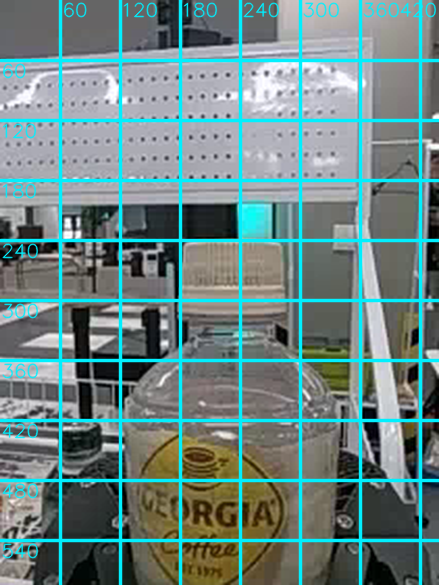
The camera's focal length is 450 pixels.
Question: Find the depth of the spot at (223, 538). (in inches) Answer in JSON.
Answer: {"estimate_in": 3.9}

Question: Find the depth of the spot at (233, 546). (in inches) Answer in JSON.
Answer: {"estimate_in": 3.9}

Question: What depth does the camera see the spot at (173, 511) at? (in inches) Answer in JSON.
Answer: {"estimate_in": 4.0}

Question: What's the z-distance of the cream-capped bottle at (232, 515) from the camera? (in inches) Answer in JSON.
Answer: {"estimate_in": 3.9}

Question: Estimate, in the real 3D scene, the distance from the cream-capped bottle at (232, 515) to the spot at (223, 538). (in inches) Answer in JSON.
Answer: {"estimate_in": 0.2}

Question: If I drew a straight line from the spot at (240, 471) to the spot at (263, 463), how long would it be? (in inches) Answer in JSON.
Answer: {"estimate_in": 0.2}

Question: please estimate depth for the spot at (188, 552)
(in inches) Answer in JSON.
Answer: {"estimate_in": 4.0}

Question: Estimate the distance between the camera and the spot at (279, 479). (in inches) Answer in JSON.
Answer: {"estimate_in": 3.9}

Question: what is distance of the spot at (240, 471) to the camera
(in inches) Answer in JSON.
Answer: {"estimate_in": 3.9}

